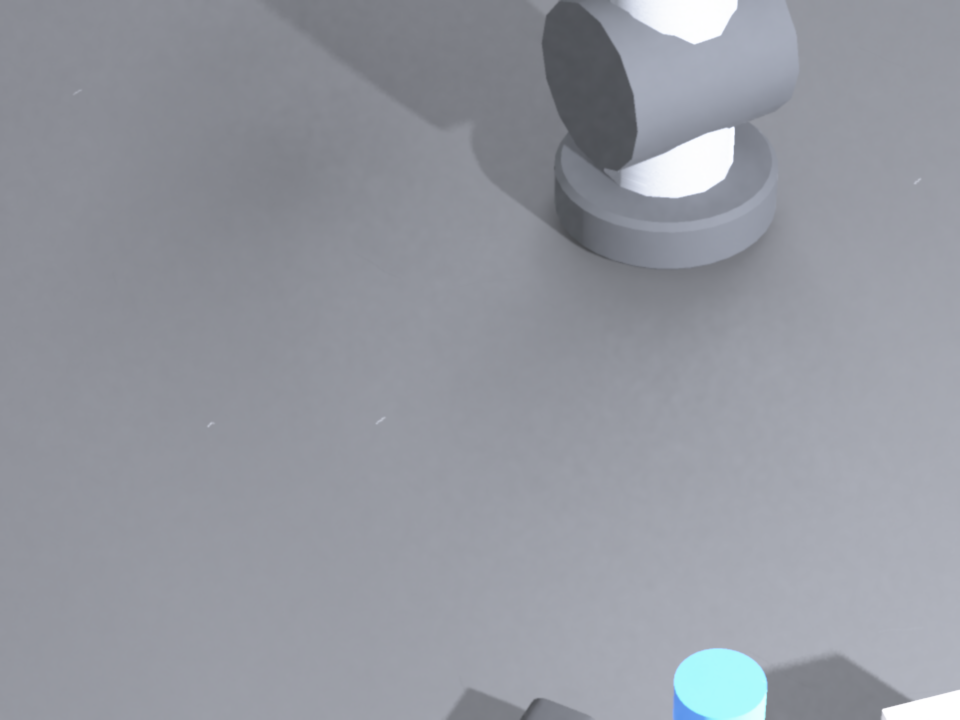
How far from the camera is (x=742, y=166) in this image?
4.759 feet

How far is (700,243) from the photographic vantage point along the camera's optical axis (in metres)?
1.419

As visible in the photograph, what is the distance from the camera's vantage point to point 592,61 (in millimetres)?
1376

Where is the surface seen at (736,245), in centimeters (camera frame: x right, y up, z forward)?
(15.1, 6.7, 143.3)

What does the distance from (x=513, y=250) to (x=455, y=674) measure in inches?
13.22

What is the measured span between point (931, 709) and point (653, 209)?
1.356 feet

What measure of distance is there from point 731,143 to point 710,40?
0.093m

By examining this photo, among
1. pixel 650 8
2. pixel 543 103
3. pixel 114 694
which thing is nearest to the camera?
pixel 114 694

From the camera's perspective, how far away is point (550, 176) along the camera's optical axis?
1506 millimetres

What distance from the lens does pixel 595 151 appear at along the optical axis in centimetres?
141.3

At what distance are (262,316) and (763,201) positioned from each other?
0.988 feet

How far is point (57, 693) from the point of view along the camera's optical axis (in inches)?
47.15

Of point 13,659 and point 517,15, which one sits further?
point 517,15

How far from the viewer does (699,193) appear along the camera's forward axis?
1.432 meters

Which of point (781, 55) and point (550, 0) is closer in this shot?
point (781, 55)

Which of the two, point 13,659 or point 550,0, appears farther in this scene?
point 550,0

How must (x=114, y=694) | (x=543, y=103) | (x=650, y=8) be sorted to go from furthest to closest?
(x=543, y=103)
(x=650, y=8)
(x=114, y=694)

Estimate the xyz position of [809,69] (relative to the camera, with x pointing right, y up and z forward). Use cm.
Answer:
(21.4, 18.9, 158.6)

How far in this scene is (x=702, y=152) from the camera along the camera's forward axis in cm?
141.4

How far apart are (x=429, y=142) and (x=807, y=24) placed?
28.0 cm

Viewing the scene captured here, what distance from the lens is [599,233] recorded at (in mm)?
1430

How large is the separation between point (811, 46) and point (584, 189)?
0.254 m

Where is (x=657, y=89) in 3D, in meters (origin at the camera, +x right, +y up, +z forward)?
(0.098, 0.150, 1.353)
